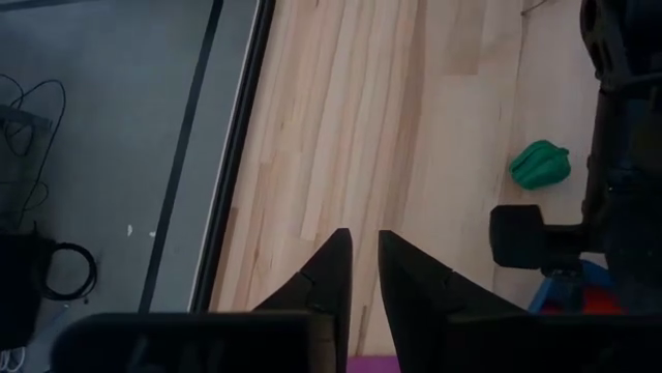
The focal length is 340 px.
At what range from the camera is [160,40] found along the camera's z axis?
6.605 feet

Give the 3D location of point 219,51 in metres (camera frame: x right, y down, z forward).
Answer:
(-0.621, -0.755, 1.821)

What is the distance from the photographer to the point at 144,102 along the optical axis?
6.402ft

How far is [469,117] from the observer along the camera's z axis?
1.420ft

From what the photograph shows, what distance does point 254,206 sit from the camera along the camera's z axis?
1.710 ft

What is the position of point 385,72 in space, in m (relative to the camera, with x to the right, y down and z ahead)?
(0.076, -0.171, 0.488)

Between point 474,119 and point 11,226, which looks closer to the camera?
point 474,119

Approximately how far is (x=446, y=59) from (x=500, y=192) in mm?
196

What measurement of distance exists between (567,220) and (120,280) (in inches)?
78.23

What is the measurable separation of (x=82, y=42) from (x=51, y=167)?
2.924 ft

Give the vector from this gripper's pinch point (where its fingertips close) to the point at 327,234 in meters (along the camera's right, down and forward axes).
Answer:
(-0.019, 0.044, 0.360)

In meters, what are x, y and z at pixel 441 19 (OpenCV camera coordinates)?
(0.154, -0.243, 0.474)

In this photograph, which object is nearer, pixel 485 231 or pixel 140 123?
pixel 485 231

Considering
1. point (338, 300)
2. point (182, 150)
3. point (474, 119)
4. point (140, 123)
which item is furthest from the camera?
point (140, 123)

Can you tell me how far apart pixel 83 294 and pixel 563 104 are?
7.204 feet

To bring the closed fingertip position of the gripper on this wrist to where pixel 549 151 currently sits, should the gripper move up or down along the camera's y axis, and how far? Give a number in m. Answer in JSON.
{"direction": "up", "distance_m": 0.059}

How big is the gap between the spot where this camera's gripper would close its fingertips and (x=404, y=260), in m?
0.029

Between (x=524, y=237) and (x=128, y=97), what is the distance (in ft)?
7.561

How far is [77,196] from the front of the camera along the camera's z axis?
6.548ft

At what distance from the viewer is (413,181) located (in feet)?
1.446

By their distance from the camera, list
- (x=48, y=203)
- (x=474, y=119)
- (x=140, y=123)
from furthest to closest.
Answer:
(x=48, y=203) > (x=140, y=123) > (x=474, y=119)

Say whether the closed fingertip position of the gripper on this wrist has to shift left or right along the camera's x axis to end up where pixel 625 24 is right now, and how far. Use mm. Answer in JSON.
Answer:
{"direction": "right", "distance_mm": 150}

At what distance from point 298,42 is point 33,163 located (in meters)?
2.567

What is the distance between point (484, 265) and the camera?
0.392 metres

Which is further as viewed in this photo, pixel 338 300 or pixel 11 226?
pixel 11 226

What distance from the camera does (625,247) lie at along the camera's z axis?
0.699 feet

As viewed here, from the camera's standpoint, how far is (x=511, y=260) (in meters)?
0.269
